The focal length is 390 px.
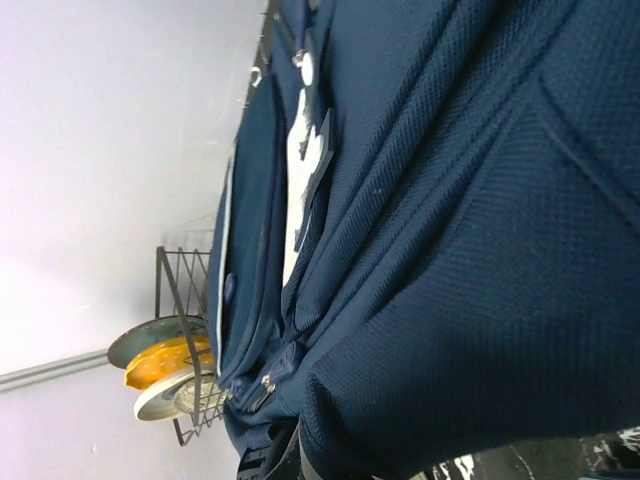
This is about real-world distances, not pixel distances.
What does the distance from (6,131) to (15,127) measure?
1.2cm

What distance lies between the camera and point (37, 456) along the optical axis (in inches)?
30.25

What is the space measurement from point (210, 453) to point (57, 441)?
0.31 metres

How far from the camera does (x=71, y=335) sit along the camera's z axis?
0.88 metres

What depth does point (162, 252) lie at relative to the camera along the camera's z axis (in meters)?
0.79

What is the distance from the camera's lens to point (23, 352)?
83.6 centimetres

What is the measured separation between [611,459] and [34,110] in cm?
71.9

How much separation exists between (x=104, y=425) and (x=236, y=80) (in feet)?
2.49

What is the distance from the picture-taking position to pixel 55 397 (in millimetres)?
817

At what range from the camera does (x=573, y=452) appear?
0.26 m

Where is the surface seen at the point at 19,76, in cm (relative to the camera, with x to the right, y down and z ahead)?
(-38.1, -21.0, 48.4)

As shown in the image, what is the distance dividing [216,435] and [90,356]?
13.40 inches

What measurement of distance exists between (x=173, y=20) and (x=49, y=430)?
81.5 centimetres

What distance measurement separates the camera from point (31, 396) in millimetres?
803

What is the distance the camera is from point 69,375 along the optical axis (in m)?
0.84

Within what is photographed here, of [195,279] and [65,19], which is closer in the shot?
[65,19]

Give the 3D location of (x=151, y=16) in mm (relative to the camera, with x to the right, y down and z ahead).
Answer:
(-223, -294, 500)

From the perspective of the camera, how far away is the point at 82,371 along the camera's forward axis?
2.805ft

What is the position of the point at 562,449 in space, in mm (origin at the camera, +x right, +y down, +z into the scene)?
(166, 143, 269)
